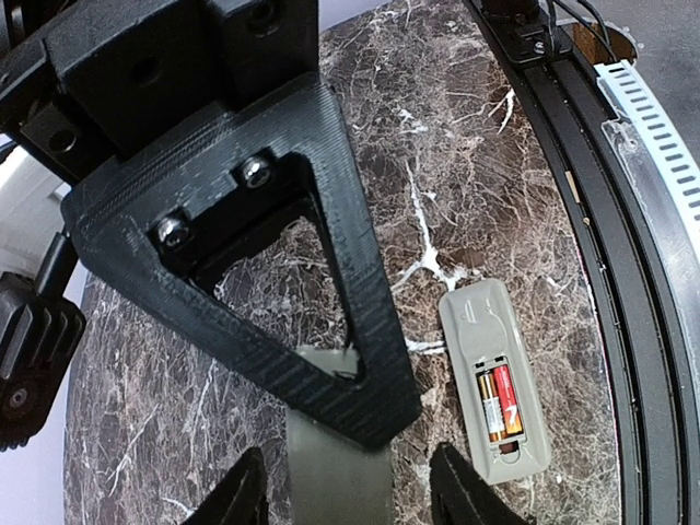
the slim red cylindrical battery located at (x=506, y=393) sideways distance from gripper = 10 cm right
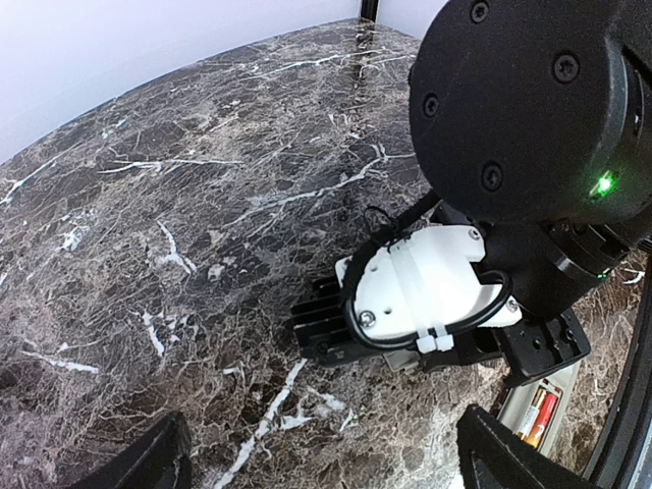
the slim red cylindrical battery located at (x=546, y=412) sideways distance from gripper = 16 cm right
